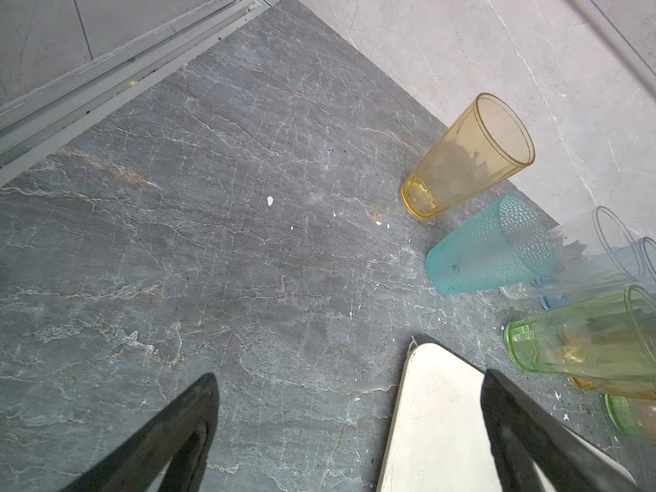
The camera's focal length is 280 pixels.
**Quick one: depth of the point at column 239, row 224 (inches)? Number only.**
10.4

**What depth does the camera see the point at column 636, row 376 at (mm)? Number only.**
238

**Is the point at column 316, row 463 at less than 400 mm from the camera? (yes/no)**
yes

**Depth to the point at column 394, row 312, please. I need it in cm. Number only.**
29.5

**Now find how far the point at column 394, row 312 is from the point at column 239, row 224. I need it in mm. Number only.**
179

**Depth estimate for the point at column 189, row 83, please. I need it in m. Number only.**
0.298

